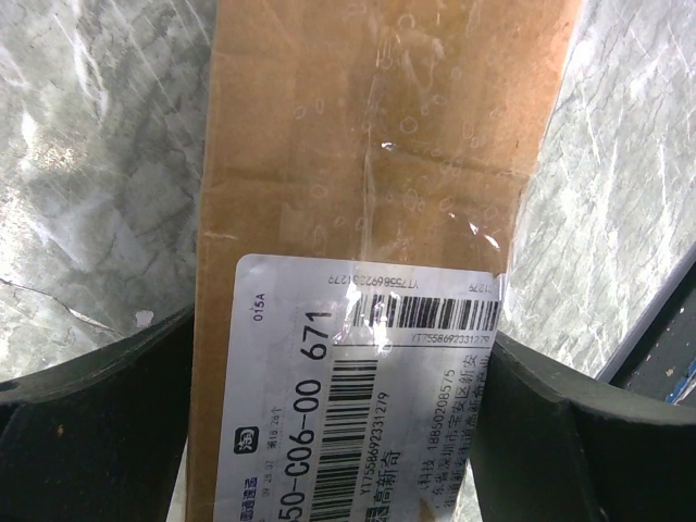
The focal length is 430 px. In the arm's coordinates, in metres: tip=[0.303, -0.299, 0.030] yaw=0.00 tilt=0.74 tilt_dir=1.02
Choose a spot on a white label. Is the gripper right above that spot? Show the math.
White label: at (359, 359)
Where the gripper would land: (329, 314)
Offset right in the image ≈ -0.014 m (as if seen from straight overhead; perspective puts the point's pixel right of the landing spot)
Offset up in the image ≈ 0.010 m (as if seen from straight overhead; perspective puts the point's pixel below the landing spot)
Image right, in the arm's axes = (cos(yaw), sin(yaw)) = (cos(0.00), sin(0.00)) = (1.000, 0.000)
Image up, in the arm's axes = (-sin(yaw), cos(yaw)) = (0.000, 1.000)
Move = offset right × image right + offset up × image up = -0.014 × (1.000, 0.000) + 0.010 × (0.000, 1.000) = (-0.014, 0.010) m
New position = tip + move = (0.303, -0.299) + (-0.014, 0.010) = (0.289, -0.289) m
Distance to move = √((-0.014)² + 0.010²) = 0.017 m
Lined up (within 0.02 m)? 0.017 < 0.02, so yes
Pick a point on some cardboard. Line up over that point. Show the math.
Cardboard: at (375, 127)
Where the gripper would land: (329, 314)
Offset right in the image ≈ -0.011 m (as if seen from straight overhead; perspective puts the point's pixel right of the landing spot)
Offset up in the image ≈ 0.060 m
Image right, in the arm's axes = (cos(yaw), sin(yaw)) = (cos(0.00), sin(0.00)) = (1.000, 0.000)
Image up, in the arm's axes = (-sin(yaw), cos(yaw)) = (0.000, 1.000)
Move = offset right × image right + offset up × image up = -0.011 × (1.000, 0.000) + 0.060 × (0.000, 1.000) = (-0.011, 0.060) m
New position = tip + move = (0.303, -0.299) + (-0.011, 0.060) = (0.292, -0.239) m
Distance to move = √((-0.011)² + 0.060²) = 0.061 m
Lined up before moving (within 0.02 m)? 0.061 ≥ 0.02, so no
